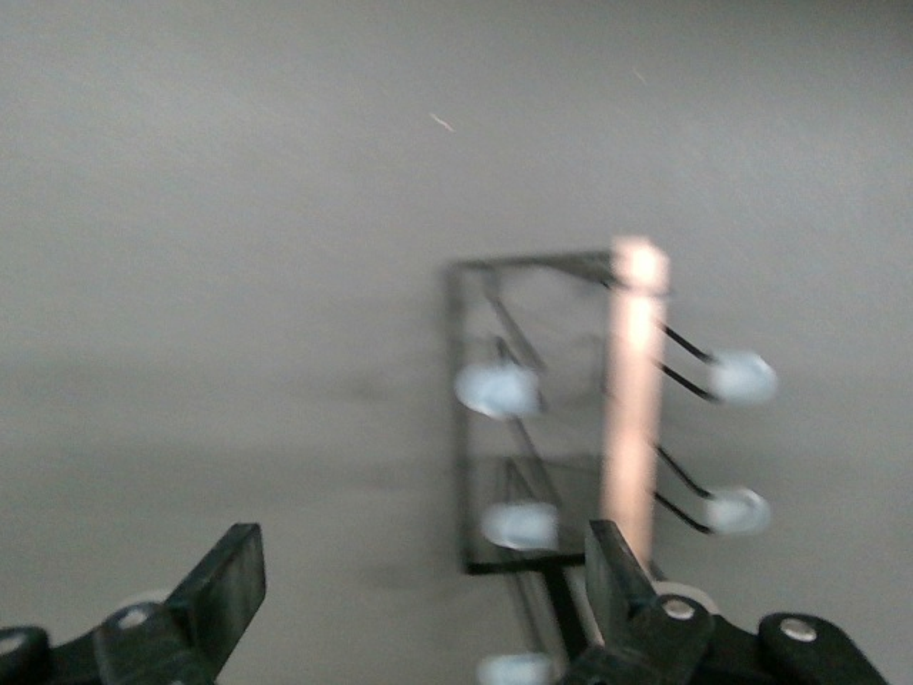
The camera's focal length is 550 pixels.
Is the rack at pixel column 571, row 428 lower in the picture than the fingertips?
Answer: No
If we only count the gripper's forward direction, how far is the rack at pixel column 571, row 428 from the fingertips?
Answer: 9.3 inches
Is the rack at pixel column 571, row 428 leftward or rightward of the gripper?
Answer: Right
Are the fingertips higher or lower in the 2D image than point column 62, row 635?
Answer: Higher
